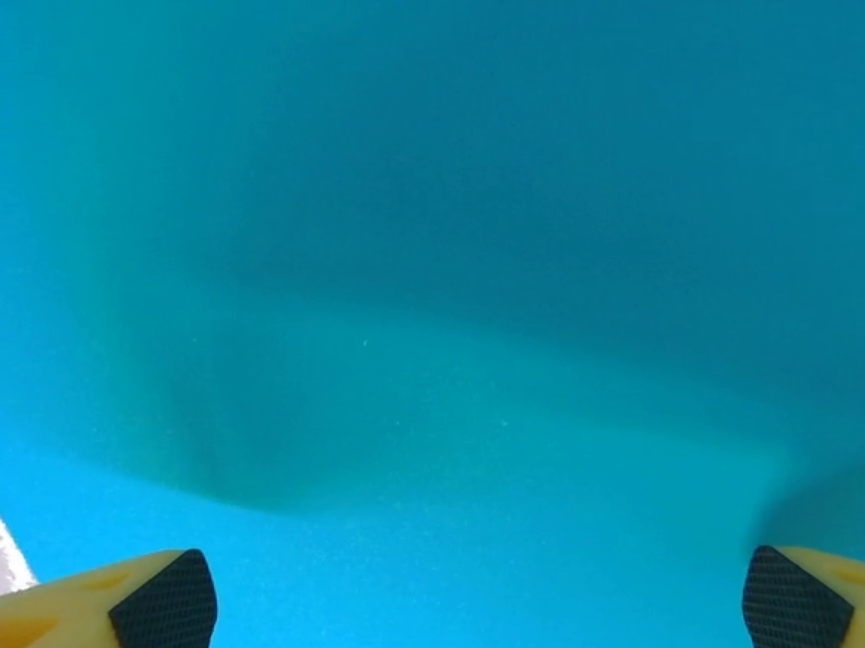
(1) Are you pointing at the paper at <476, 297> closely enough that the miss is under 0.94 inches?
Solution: no
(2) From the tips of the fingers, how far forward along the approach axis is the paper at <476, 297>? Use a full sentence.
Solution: The fingertips would draw even with the paper at <476, 297> after a forward move of 0.8 centimetres.
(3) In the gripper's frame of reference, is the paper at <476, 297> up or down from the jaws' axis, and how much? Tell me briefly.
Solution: The gripper should go 4.5 centimetres up.
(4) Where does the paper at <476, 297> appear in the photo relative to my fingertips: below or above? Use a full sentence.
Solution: In the photo, the paper at <476, 297> is above the fingertips.
